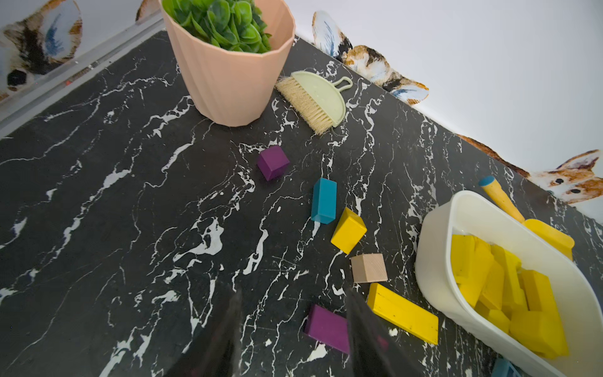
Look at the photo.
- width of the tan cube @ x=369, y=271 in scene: 3.8 cm
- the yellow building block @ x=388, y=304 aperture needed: 3.2 cm
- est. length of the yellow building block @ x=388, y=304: 9.3 cm
